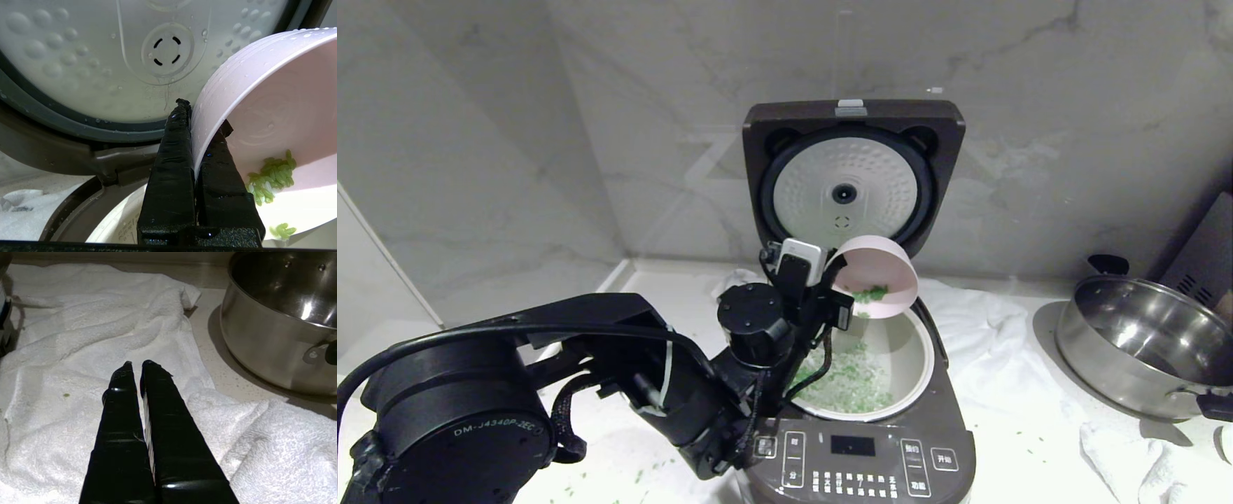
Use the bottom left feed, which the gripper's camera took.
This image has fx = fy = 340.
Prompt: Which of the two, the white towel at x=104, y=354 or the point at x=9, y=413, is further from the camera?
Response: the white towel at x=104, y=354

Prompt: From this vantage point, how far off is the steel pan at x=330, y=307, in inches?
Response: about 20.6 in

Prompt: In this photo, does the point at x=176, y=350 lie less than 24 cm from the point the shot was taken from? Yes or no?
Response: no

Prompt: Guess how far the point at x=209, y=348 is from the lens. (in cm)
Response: about 47.9 cm

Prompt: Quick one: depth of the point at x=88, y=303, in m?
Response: about 0.504 m

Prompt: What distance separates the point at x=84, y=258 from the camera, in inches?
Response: about 24.8 in

